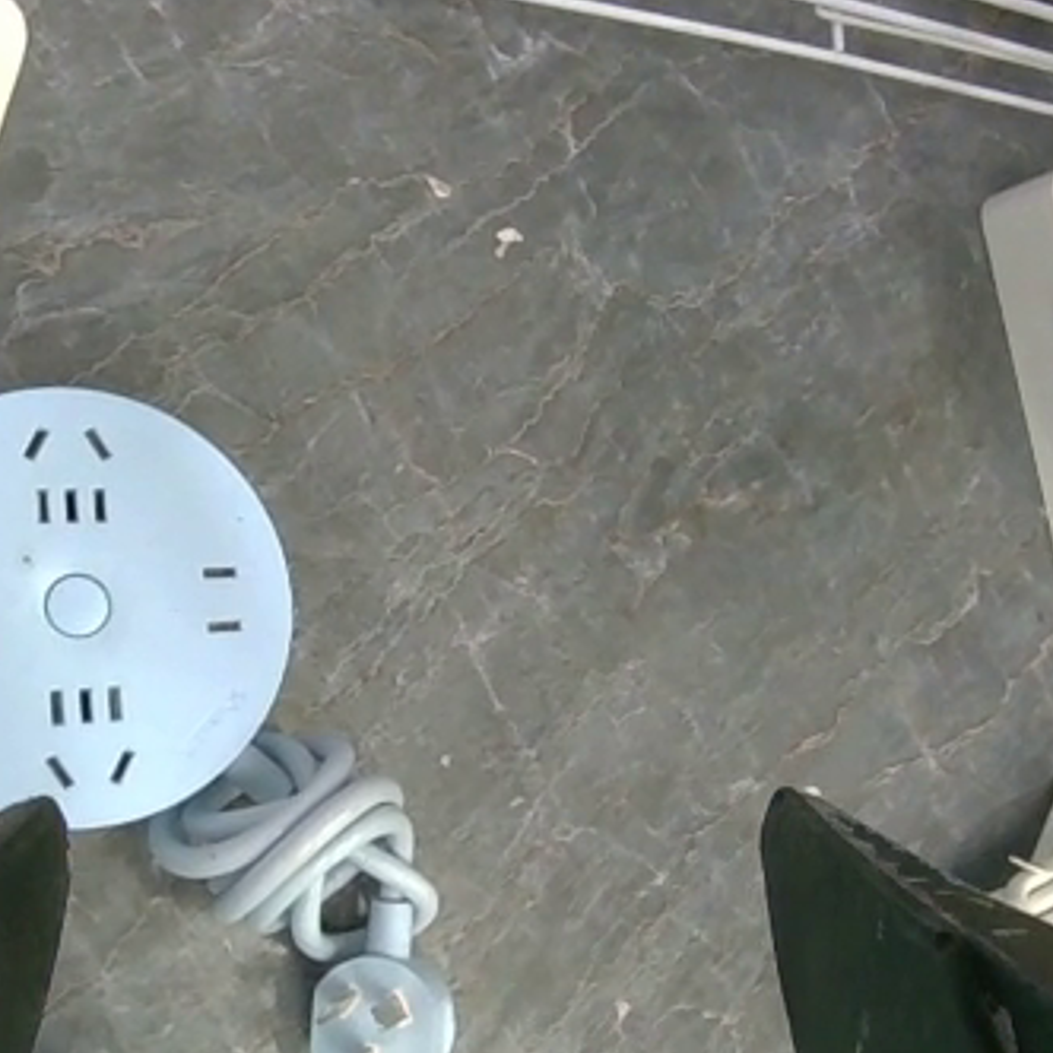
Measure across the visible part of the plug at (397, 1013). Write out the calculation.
True size: about 3.6 cm
Opposite edges: (332, 970), (451, 1048)
Size in pixels = sqrt((451 - 332)^2 + (1048 - 970)^2) = 142 px
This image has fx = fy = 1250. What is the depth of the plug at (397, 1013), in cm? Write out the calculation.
Depth = focal length * true size / size in pixels = 1250 * 3.6 / 142 = 31.7 cm
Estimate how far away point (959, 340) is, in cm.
45.1
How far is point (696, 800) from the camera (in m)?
0.391
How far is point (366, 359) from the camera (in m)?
0.346
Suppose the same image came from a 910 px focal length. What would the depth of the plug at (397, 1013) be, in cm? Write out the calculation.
Depth = focal length * true size / size in pixels = 910 * 3.6 / 142 = 23.1 cm
